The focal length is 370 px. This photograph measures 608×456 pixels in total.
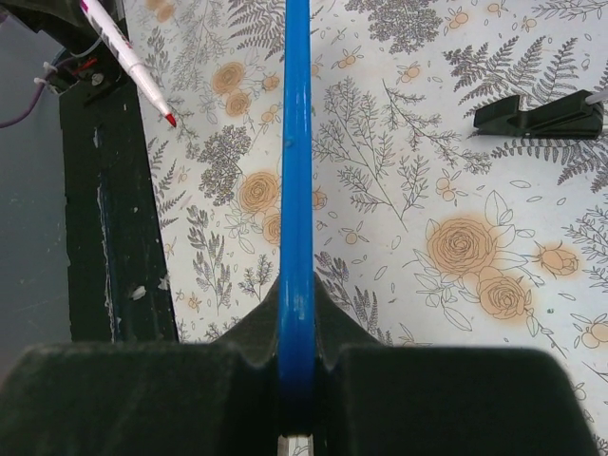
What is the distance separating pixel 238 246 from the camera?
12.54 inches

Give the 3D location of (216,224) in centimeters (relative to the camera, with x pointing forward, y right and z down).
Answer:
(33.5, -7.9, -0.7)

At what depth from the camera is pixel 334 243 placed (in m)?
0.286

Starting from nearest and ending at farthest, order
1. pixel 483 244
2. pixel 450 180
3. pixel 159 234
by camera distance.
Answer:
pixel 483 244, pixel 450 180, pixel 159 234

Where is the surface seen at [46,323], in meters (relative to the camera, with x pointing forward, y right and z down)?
(0.381, -0.267, 0.094)

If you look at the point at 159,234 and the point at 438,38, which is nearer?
the point at 438,38

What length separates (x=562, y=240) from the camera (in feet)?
0.750

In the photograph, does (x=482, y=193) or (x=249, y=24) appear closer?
(x=482, y=193)

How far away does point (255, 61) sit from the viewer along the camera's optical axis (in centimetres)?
38.3

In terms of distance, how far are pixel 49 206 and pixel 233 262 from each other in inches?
11.03

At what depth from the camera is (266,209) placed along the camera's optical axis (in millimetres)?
320

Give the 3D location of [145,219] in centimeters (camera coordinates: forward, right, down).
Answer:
(37.3, -15.9, -1.2)

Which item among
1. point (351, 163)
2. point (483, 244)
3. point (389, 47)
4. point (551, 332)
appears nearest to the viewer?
point (551, 332)

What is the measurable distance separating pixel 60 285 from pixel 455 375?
449mm

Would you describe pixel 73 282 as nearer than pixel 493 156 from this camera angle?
No

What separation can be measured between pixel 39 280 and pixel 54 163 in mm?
153

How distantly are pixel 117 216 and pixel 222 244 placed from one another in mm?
144

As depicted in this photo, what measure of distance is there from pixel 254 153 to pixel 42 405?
1.054 ft

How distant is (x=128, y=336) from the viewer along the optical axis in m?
0.337

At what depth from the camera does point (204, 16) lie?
440mm

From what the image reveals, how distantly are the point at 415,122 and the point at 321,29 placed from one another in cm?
14.8

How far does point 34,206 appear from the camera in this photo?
45.4cm

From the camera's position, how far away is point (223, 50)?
40.7 cm
